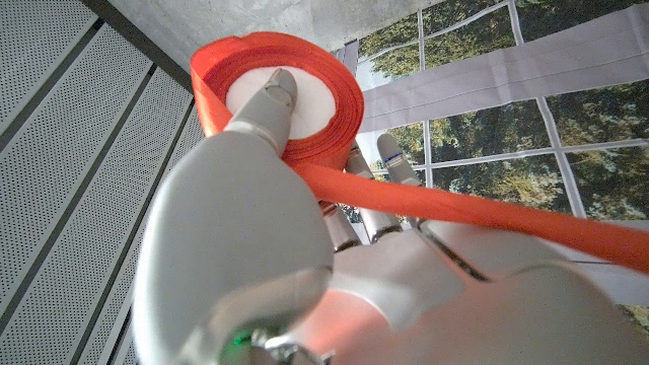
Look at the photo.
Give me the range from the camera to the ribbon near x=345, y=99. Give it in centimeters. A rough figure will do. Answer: About 13 centimeters from the camera.
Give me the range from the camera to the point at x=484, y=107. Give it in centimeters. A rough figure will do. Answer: Depth: 47 centimeters.
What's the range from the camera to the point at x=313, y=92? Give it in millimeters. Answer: Estimated at 127 millimeters.
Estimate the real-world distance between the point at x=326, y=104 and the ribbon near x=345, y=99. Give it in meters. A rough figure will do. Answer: I get 0.01 meters.
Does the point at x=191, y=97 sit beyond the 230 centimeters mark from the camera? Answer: No
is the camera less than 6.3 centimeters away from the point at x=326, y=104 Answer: No
